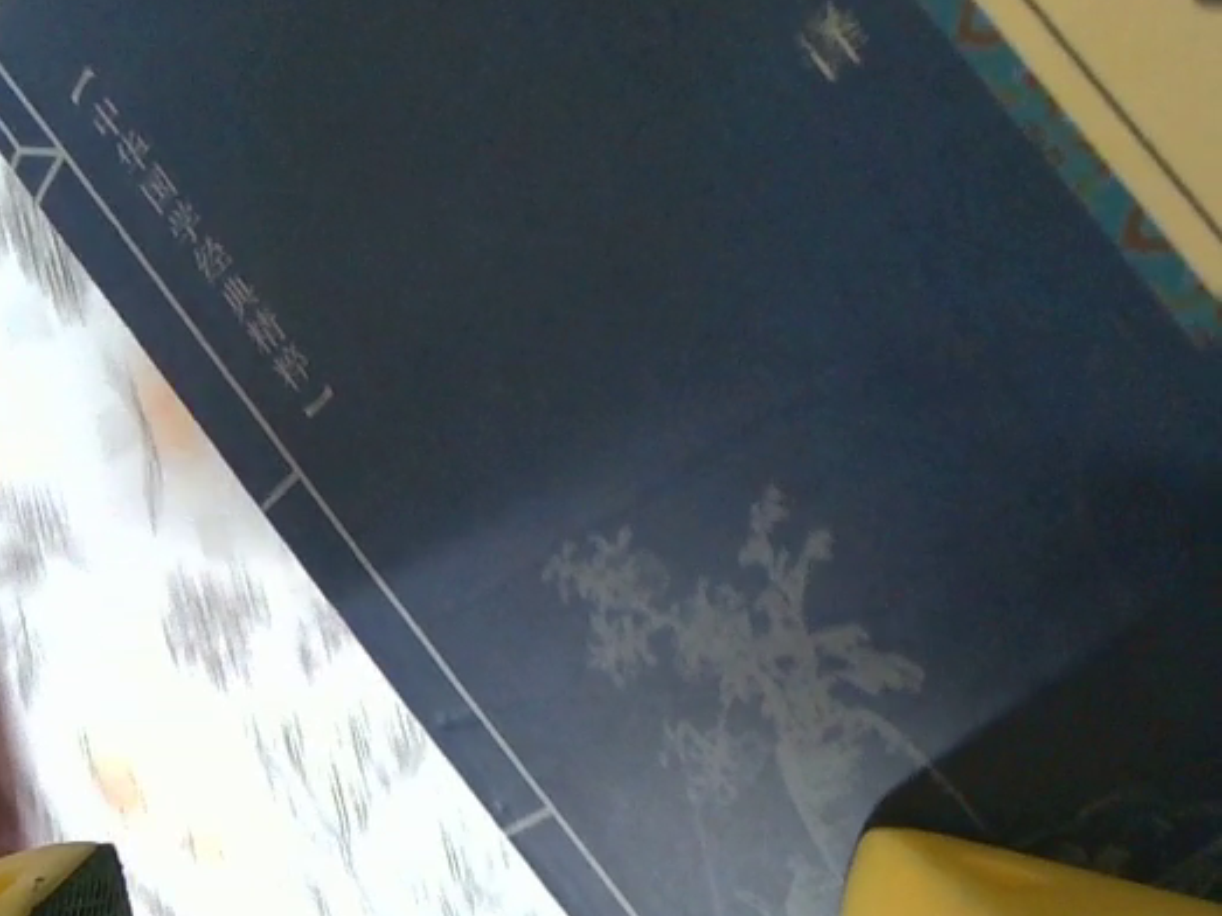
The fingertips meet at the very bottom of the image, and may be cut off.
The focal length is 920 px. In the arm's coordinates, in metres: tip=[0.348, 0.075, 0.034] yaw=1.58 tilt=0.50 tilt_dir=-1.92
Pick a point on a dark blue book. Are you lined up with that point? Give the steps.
Dark blue book: pixel (615, 323)
Going straight down, the gripper lands at: (549, 805)
Gap right in the picture ≈ 0.007 m
Gap up in the picture ≈ 0.055 m
Picture right, in the arm's axes = (cos(yaw), sin(yaw)) = (cos(1.58), sin(1.58)) = (-0.009, 1.000)
Picture up, in the arm's axes = (-sin(yaw), cos(yaw)) = (-1.000, -0.009)
Move = gap right × picture right + gap up × picture up = 0.007 × (-0.009, 1.000) + 0.055 × (-1.000, -0.009) = (-0.055, 0.007) m
Goal = tip + move = (0.348, 0.075) + (-0.055, 0.007) = (0.293, 0.082) m
Distance to move = √((-0.055)² + 0.007²) = 0.055 m
Lined up (within 0.02 m)? 0.055 ≥ 0.02, so no
